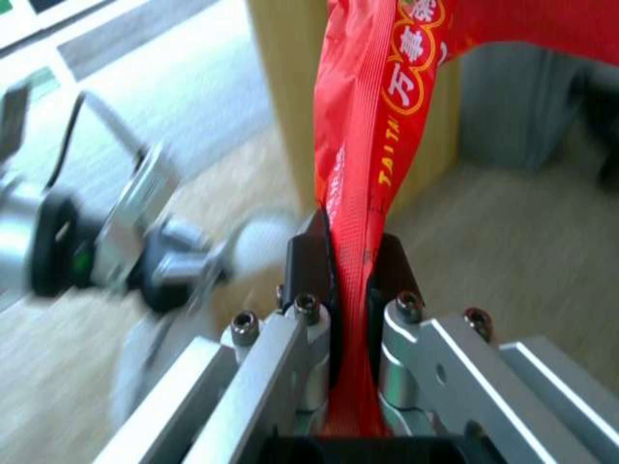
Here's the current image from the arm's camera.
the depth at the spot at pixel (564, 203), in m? Depth: 0.589 meters.
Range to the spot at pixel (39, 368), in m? Roughly 0.737 meters.
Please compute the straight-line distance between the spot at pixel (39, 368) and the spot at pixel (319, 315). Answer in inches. I'd say 36.9 inches.
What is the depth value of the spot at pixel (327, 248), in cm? Roughly 11.2 centimeters.
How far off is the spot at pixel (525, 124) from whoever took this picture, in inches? Maybe 24.6 inches.
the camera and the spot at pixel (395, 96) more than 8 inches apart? no
